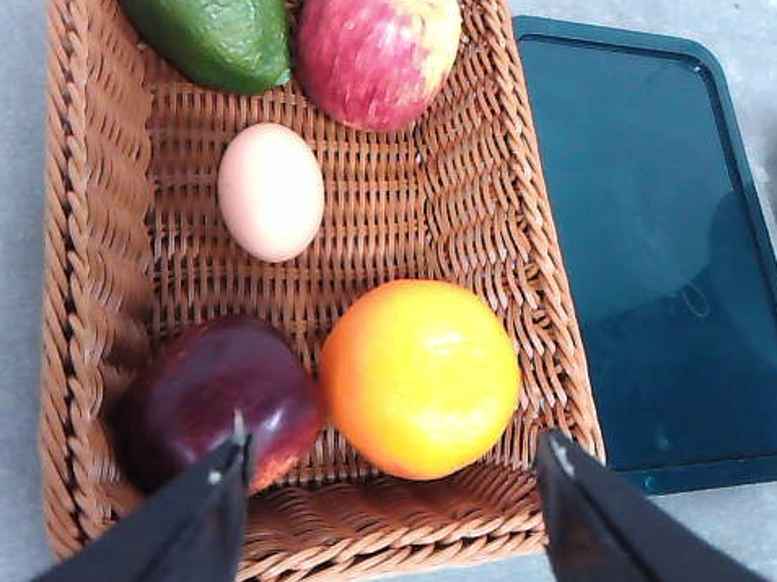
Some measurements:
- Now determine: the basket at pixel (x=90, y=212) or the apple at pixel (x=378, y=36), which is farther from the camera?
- The apple.
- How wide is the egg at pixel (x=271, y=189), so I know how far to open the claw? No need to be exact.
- Around 43 mm.
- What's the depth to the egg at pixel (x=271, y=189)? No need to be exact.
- Around 294 mm.
